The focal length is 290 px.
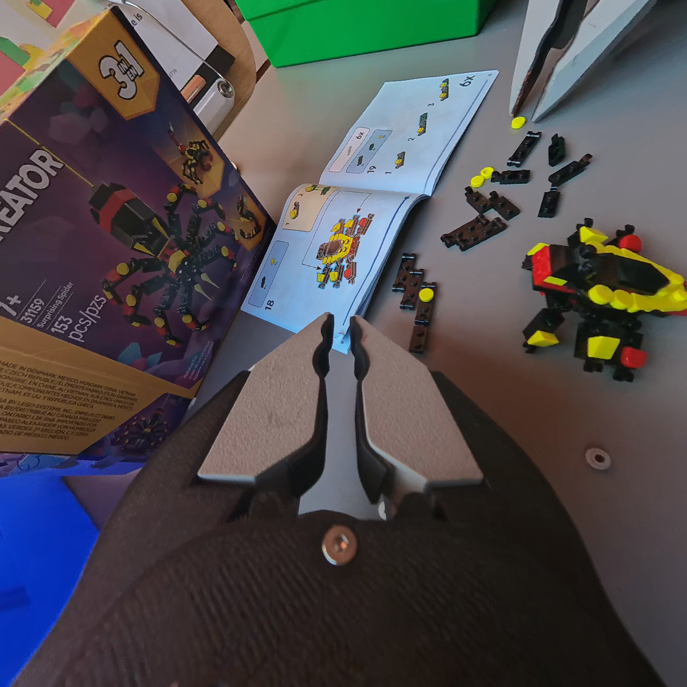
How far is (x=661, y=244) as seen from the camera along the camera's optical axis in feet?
0.47

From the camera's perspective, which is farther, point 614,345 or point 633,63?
point 633,63

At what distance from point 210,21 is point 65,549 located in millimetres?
389

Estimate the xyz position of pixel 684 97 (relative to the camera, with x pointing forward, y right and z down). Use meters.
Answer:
(0.168, 0.199, -0.143)

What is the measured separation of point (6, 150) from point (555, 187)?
264 mm

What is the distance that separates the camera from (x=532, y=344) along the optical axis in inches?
5.56

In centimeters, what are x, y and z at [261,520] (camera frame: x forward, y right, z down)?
(5.3, -1.5, 3.3)

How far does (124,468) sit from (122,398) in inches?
2.15

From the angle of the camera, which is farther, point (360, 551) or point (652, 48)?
point (652, 48)

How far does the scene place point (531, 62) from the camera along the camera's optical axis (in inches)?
7.23

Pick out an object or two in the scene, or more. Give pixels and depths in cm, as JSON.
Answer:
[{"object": "yellow tile", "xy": [429, 294], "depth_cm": 16.9}, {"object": "green box", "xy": [371, 26], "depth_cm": 28.9}, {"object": "purple lego box", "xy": [111, 241], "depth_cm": 14.6}]

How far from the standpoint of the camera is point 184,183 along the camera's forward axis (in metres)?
0.17

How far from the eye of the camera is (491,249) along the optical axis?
174mm

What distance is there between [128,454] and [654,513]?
10.14 inches

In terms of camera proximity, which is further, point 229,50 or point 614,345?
point 229,50

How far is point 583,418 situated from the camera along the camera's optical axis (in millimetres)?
126

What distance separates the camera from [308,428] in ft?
0.25

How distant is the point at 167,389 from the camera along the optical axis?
188 millimetres
